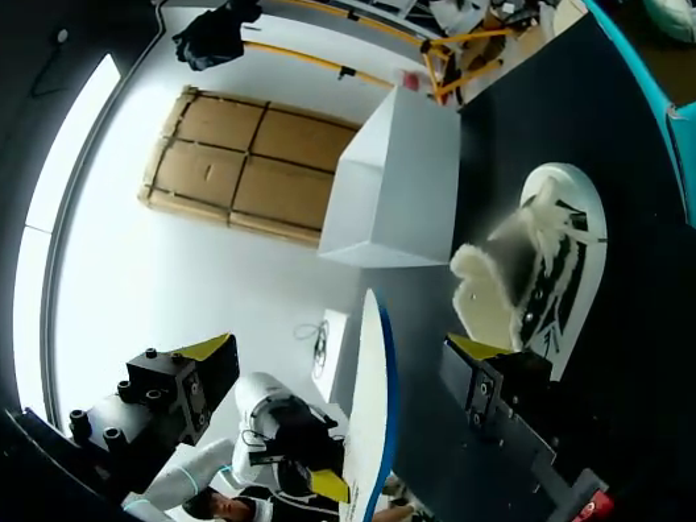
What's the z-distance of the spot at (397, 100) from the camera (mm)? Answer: 406
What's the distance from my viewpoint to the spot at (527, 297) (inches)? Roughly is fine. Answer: 7
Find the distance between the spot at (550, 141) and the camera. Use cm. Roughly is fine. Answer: 25
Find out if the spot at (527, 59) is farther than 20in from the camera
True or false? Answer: false
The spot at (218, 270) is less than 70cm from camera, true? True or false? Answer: false
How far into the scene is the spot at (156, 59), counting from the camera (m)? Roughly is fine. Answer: 1.36
